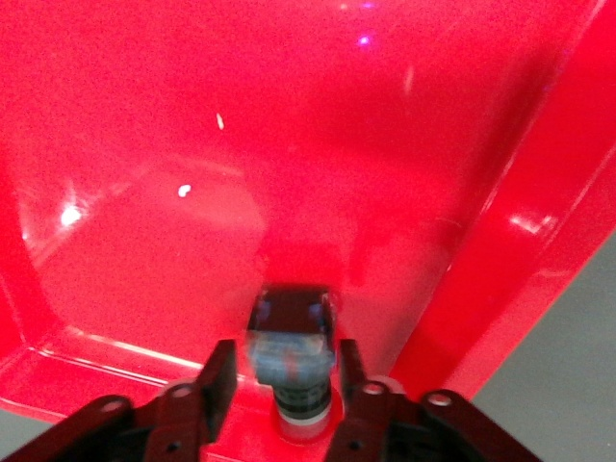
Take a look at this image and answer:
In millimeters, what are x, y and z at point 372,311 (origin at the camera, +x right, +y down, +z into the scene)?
(29, 35, 172)

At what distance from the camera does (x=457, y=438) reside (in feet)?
0.303

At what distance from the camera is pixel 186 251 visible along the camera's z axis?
169 millimetres

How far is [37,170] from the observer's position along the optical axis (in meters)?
0.158

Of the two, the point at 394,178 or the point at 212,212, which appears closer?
the point at 394,178

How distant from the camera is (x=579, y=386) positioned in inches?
7.14

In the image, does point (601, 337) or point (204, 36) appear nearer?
point (204, 36)

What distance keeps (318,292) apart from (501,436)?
8.9 cm

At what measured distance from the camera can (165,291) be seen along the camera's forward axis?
0.613ft

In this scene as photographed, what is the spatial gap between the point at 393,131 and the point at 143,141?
0.304ft

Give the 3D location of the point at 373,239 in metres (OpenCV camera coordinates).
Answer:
(0.025, 0.002, 0.150)

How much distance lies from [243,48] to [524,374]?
0.629 ft

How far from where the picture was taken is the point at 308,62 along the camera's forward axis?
0.379 feet

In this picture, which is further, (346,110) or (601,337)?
(601,337)

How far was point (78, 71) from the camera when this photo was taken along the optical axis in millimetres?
131

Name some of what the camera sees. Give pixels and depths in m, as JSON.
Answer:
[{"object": "button", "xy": [291, 332], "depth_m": 0.143}]

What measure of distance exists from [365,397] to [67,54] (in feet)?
0.494

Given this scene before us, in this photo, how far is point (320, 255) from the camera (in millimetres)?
159
